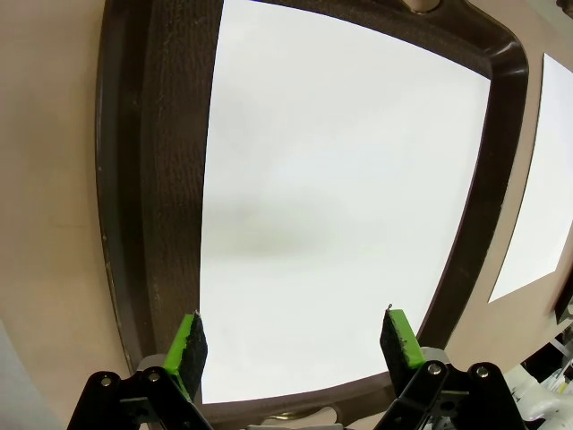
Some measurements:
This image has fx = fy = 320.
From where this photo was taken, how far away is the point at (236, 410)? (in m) It's about 0.260 meters away.
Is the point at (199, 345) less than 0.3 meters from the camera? Yes
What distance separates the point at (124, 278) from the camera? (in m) It's about 0.166 meters away.
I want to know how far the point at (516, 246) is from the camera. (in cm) The depth is 31.4 centimeters.
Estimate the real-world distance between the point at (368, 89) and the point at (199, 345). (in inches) Estimated: 6.6 inches.
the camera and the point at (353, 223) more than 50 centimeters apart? No
